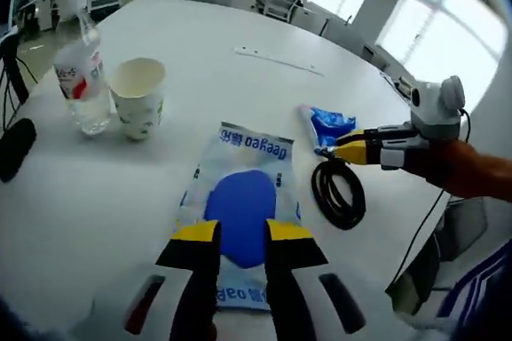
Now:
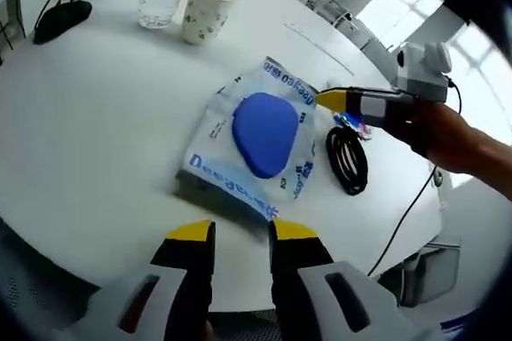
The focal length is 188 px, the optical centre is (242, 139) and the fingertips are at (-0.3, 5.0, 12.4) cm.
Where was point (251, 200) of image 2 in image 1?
[245, 298]
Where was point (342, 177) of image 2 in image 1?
[334, 216]
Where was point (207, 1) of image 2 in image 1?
[130, 101]
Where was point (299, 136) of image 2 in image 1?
[279, 203]
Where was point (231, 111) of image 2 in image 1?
[201, 216]
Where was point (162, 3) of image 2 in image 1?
[92, 109]
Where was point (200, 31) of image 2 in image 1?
[139, 129]
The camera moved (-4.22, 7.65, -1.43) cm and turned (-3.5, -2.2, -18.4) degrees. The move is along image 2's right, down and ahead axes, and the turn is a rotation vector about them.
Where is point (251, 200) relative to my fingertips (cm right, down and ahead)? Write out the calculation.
In image 1: (245, 298)
Lens distortion: too large to triangulate
Estimated depth: about 13.8 cm
Right of the camera = (x - centre x) * depth / focal length = (251 - 242) * 13.8 / 188 = 0.7 cm
Down from the camera = (y - centre y) * depth / focal length = (200 - 139) * 13.8 / 188 = 4.5 cm
From the fingertips = (right, down, depth) - fingertips = (0.7, 4.5, 13.8) - (-0.3, 5.0, 12.4) = (1.0, -0.5, 1.4) cm
Is that point where the fingertips would close? maybe
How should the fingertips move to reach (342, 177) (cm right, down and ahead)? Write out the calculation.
In image 1: (334, 216)
Lens distortion: too large to triangulate
Estimated depth: about 22.5 cm
Right of the camera: about 13.6 cm
Down from the camera: about 5.1 cm
From the fingertips = (right, down, depth) - fingertips = (13.6, 5.1, 22.5) - (-0.3, 5.0, 12.4) = (13.9, 0.1, 10.1) cm
Is that point where the fingertips would close? no
